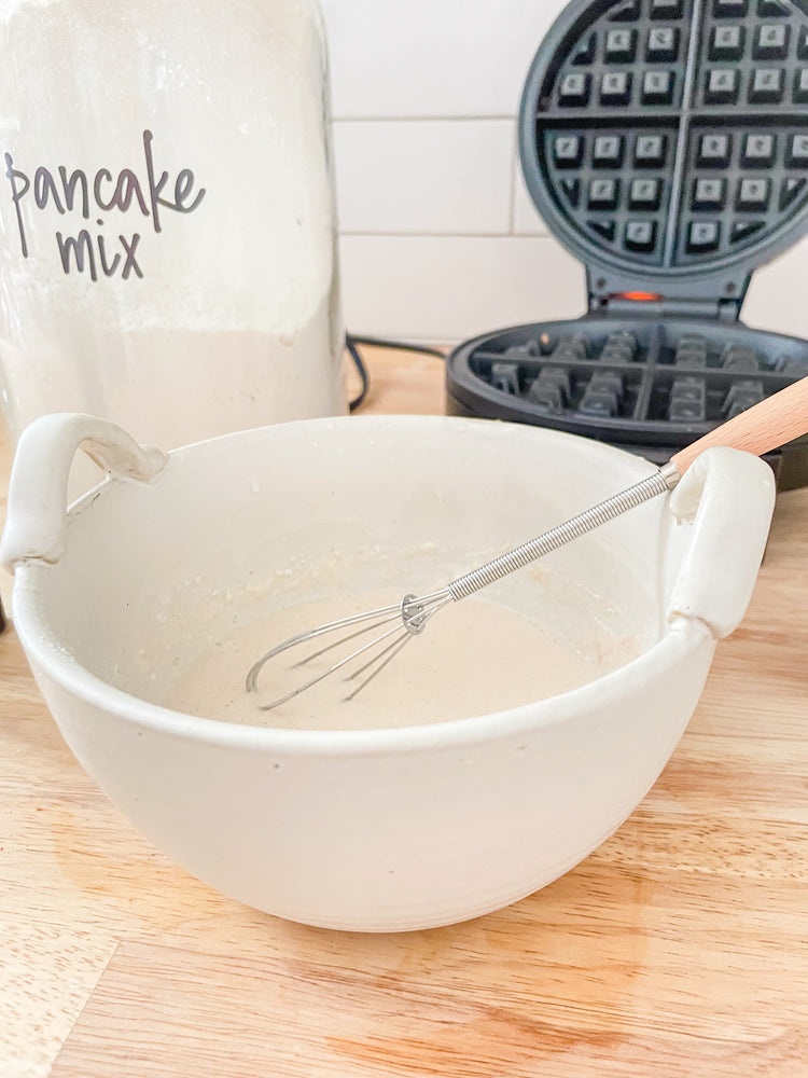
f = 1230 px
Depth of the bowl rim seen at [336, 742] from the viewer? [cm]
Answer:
30.4 cm
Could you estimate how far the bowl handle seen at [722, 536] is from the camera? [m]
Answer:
0.348 m
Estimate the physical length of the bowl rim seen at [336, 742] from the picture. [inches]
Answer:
6.7 in
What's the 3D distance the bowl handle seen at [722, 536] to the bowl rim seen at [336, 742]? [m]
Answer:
0.126 m
